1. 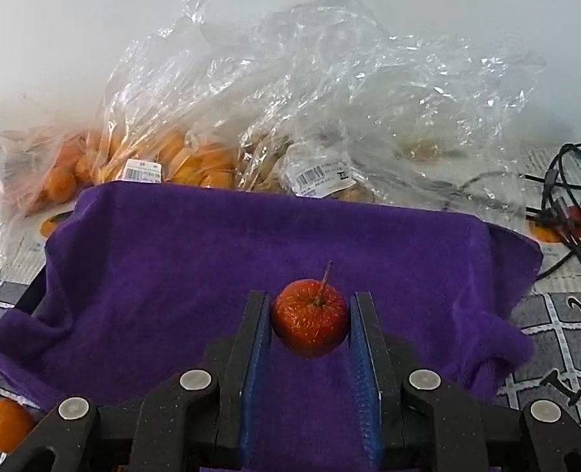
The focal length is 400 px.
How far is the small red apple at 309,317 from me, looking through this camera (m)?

Somewhere near 0.112 m.

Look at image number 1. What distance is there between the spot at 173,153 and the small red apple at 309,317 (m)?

Best guess: 0.309 m.

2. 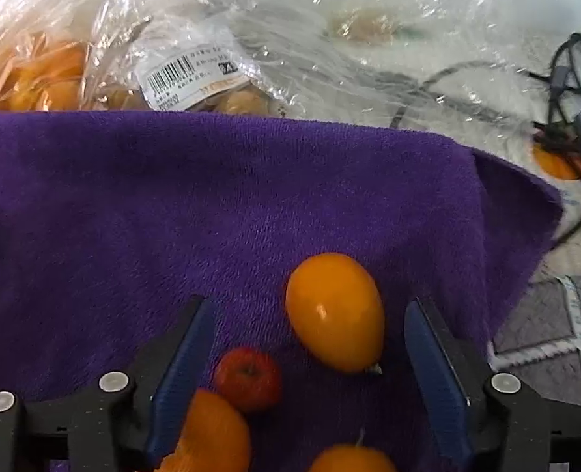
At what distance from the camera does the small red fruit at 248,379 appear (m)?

Maybe 0.122 m.

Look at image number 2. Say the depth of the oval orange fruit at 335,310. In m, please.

It's 0.123 m away.

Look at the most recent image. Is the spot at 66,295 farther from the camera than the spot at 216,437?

yes

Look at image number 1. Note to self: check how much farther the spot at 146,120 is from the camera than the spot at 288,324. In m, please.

Close to 0.275 m.

